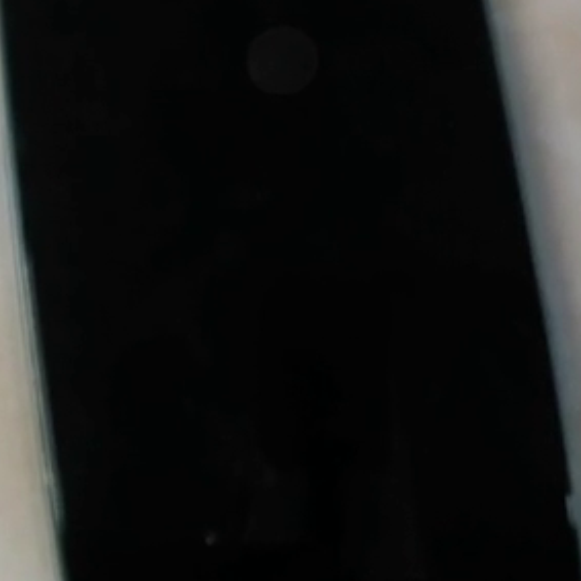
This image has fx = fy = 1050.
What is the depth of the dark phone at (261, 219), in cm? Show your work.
True span: about 6.8 cm
Edges: (28, 253), (516, 183)
Apparent span = sqrt((516 - 28)^2 + (253 - 183)^2) = 493 px
Distance = focal length * true span / apparent span = 1050 * 6.8 / 493 = 14.5 cm
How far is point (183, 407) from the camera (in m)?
0.139
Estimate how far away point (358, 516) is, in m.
0.134
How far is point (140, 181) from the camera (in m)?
0.145
